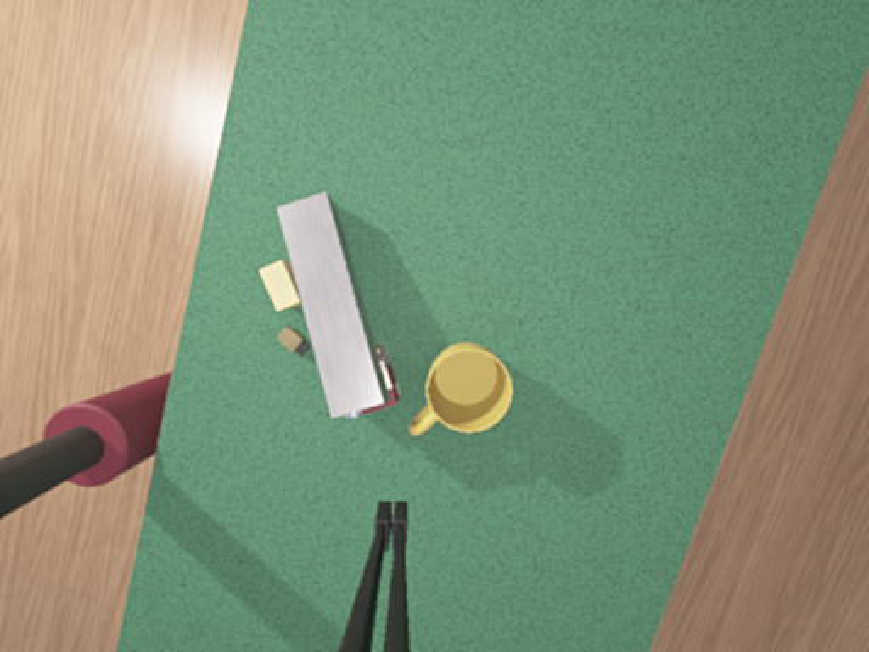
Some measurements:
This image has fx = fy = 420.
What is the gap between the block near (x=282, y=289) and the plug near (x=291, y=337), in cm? 1.9
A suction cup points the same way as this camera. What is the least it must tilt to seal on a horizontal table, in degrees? 7
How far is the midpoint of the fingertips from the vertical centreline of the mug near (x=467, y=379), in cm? 4.2
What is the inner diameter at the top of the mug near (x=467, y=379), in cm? 7.2
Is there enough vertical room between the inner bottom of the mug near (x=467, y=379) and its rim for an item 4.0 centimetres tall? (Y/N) Y.
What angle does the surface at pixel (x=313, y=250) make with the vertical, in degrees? 77
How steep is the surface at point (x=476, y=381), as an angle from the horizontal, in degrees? 0
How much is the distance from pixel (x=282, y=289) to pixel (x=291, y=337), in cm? 5.4
